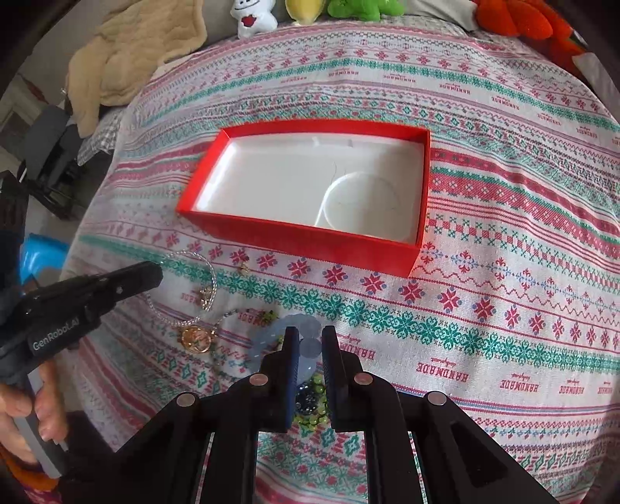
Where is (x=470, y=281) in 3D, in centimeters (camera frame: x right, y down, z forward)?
(11.5, 0.6, 14.5)

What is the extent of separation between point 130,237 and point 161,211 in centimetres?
5.6

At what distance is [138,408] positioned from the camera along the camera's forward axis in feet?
0.565

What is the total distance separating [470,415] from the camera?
0.396ft

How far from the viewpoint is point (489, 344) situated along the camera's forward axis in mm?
127

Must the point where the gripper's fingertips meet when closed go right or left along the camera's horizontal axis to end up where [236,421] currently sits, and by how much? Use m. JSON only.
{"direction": "left", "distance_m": 0.022}

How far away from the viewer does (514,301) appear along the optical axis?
0.130 meters

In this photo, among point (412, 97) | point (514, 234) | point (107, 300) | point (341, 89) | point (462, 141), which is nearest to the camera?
point (107, 300)

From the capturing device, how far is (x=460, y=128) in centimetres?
17.8

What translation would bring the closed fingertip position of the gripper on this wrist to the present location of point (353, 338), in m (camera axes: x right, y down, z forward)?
(0.028, 0.009, 0.029)

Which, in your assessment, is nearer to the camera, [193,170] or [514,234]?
[514,234]

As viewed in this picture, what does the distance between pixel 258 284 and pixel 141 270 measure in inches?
3.67

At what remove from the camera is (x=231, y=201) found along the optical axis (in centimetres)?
18.0

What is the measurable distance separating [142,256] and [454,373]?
31.4cm

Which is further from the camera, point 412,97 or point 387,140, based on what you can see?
point 412,97

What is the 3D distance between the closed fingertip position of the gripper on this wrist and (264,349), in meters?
0.059

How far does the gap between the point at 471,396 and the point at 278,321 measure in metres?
0.155

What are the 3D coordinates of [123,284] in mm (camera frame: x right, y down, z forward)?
(-124, 8, 122)

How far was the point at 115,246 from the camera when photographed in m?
0.238

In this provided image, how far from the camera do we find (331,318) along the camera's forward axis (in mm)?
167

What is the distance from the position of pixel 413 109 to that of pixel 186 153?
0.925 feet

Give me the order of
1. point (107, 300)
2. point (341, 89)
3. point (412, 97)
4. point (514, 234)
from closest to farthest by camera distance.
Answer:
point (107, 300), point (514, 234), point (412, 97), point (341, 89)

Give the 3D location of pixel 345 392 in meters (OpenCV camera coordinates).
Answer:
(0.011, 0.038, 0.069)

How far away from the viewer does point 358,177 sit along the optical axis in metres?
0.155

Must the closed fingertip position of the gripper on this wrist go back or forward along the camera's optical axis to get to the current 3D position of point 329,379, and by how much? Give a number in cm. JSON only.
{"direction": "back", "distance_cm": 5.1}

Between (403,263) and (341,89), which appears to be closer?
(403,263)

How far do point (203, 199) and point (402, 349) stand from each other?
196 millimetres
